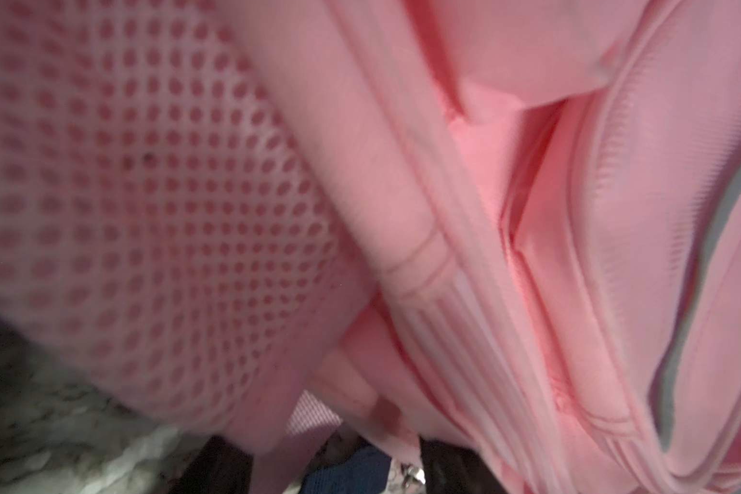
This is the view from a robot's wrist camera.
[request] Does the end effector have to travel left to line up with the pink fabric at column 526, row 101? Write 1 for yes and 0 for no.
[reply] 0
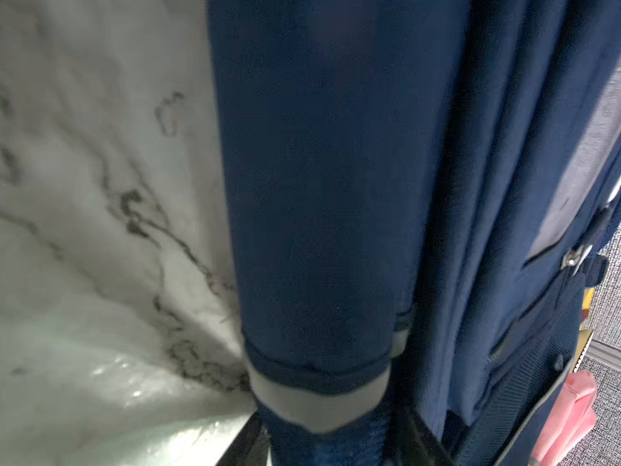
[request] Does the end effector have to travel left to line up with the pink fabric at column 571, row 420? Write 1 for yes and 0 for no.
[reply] 0
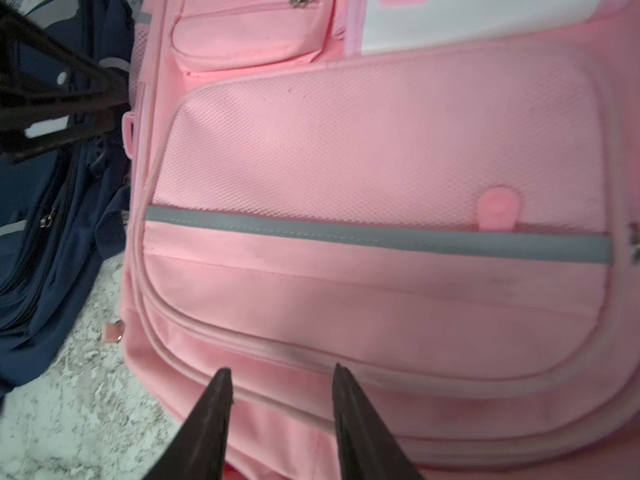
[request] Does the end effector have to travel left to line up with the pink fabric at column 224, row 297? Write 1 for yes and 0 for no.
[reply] 1
